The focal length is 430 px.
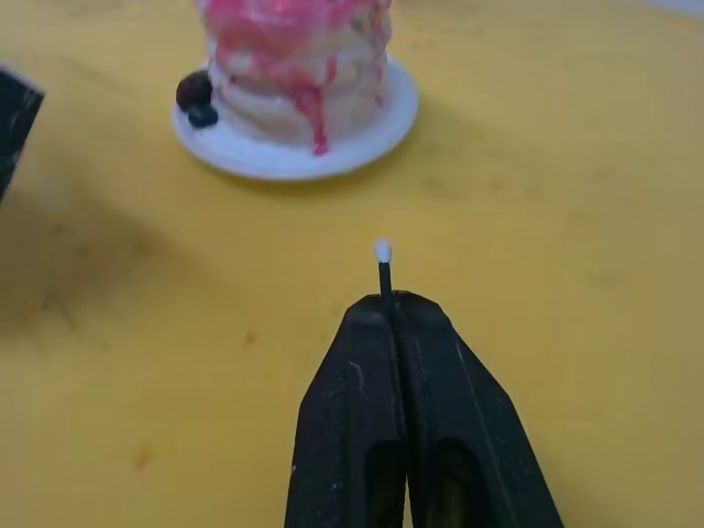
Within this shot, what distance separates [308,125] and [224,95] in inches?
1.63

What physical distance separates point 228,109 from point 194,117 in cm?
1.9

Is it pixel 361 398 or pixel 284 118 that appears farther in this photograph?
pixel 284 118

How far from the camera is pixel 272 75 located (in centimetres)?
16.7

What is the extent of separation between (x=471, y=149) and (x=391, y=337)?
16.3 cm

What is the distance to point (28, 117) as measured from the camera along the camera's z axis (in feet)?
0.36

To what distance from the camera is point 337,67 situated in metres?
0.17

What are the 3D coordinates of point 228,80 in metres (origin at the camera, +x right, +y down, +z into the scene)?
(-0.055, -0.080, 0.181)

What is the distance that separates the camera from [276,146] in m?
0.19

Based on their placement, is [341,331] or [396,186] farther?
[396,186]

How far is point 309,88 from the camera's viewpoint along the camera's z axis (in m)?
0.17

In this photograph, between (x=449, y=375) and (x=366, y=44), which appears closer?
(x=449, y=375)

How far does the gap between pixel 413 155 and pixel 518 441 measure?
0.551ft

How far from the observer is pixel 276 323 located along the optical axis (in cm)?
15.3

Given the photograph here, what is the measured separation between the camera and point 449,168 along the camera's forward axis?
20.4cm

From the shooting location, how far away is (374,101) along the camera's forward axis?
19.0 cm

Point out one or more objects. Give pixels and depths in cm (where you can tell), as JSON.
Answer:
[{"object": "cake", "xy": [295, 66], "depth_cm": 16.4}, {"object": "dark match", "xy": [384, 274]}]

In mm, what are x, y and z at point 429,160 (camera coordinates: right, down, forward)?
(36, -52, 207)
